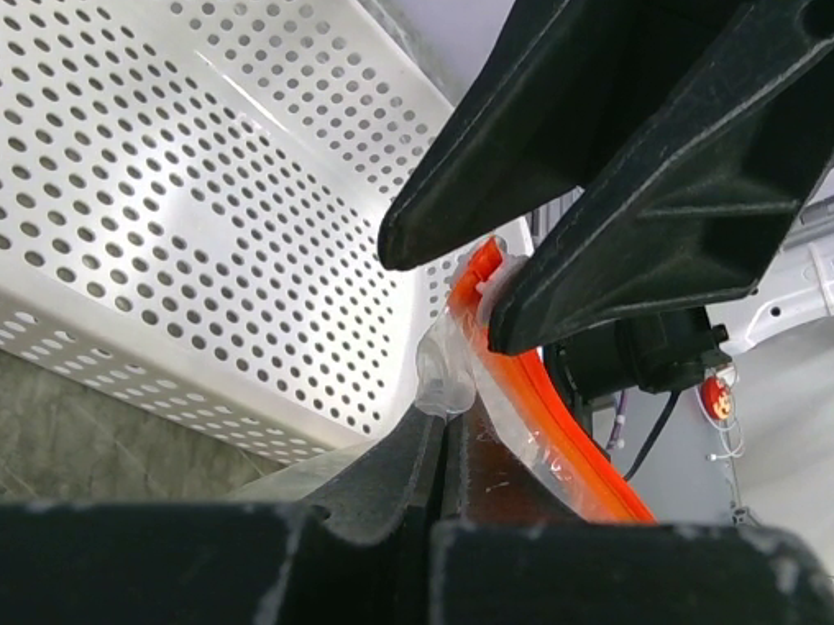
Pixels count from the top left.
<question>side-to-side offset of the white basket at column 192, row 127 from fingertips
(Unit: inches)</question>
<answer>left by 5.7in</answer>
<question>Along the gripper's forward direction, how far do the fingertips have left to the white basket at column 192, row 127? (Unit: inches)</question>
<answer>8.0in</answer>
